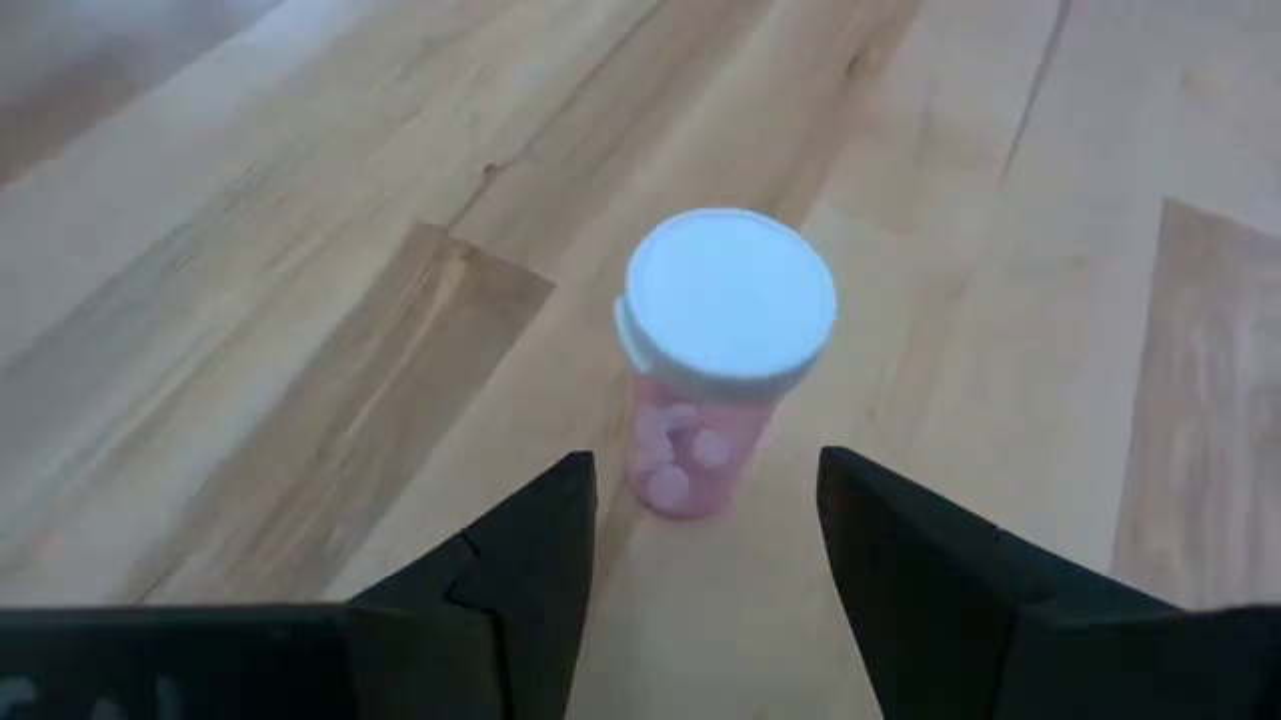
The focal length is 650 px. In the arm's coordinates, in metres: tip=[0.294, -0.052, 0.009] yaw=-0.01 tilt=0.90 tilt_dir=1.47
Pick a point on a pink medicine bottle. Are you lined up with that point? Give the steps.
Pink medicine bottle: at (715, 361)
Where the gripper would land if lowered vertically: (706, 479)
Offset right in the picture: about -0.006 m
Offset up in the picture: about -0.001 m
Picture right, in the arm's axes = (cos(yaw), sin(yaw)) = (cos(-0.01), sin(-0.01)) = (1.000, -0.010)
Picture up, in the arm's axes = (-sin(yaw), cos(yaw)) = (0.010, 1.000)
Move = offset right * picture right + offset up * picture up = -0.006 * (1.000, -0.010) + (-0.001) * (0.010, 1.000) = (-0.006, -0.001) m
New position = tip + move = (0.294, -0.052) + (-0.006, -0.001) = (0.288, -0.053) m
Distance to move = sqrt((-0.006)^2 + (-0.001)^2) = 0.006 m
Lined up (within 0.02 m)? 0.006 < 0.02, so yes
